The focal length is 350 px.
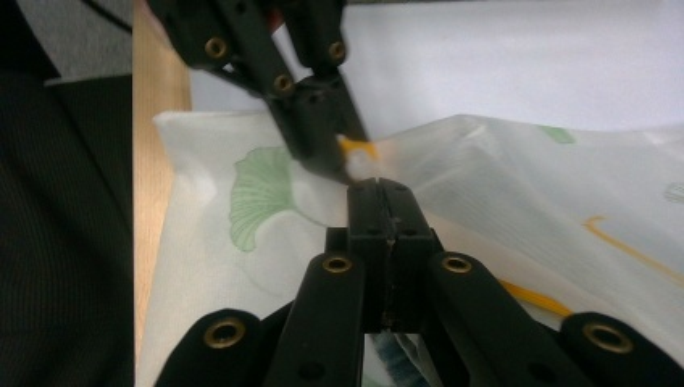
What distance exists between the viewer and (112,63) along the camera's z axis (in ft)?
2.930

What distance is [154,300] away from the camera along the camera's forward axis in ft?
0.612

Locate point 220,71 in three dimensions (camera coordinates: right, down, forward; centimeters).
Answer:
(-3.8, -3.9, 11.1)

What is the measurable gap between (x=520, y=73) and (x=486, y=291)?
0.256 meters

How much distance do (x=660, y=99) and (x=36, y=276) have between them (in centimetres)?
46.6

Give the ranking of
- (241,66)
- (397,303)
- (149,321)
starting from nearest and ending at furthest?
(397,303) < (241,66) < (149,321)

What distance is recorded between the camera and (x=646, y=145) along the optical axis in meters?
0.258

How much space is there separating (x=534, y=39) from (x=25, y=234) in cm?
39.2

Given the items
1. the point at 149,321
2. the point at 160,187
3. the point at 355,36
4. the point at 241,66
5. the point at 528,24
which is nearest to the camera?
the point at 241,66

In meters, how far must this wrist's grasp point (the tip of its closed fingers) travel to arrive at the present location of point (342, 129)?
0.028

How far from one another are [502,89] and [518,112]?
0.021 metres

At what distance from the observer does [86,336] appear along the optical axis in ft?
0.737

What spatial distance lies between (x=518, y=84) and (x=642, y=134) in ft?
0.331

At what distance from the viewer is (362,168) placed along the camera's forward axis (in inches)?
4.68

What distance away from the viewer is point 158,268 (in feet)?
0.629

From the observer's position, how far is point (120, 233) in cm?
24.7

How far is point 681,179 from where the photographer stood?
0.812ft

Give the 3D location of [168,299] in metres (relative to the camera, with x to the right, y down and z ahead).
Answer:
(-0.092, 0.057, 0.186)

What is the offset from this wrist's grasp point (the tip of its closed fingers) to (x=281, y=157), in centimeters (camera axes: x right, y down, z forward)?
(-4.2, -2.7, 8.4)

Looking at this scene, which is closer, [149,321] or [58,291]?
[149,321]

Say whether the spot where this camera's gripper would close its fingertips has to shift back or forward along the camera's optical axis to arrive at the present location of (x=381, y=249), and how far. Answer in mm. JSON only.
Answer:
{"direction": "back", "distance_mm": 34}

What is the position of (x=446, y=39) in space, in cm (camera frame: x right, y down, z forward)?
(8.0, -11.8, 26.8)

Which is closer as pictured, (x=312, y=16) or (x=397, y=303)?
(x=397, y=303)

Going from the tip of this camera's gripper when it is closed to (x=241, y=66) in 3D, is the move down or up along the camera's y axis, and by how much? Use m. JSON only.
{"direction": "up", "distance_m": 0.047}

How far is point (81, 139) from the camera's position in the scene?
256 mm

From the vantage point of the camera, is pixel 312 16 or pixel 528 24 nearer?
pixel 312 16

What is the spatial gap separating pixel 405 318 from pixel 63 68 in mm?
1112
